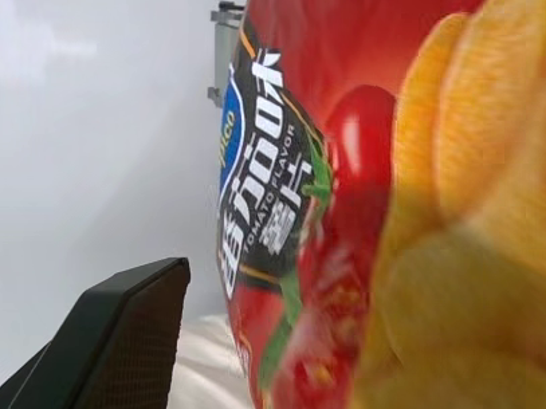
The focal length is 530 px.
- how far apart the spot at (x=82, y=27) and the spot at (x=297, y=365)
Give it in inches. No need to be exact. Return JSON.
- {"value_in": 34}
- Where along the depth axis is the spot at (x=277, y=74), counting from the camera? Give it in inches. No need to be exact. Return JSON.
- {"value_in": 6}
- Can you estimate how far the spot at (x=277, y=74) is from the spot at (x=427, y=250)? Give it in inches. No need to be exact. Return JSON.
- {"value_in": 3}
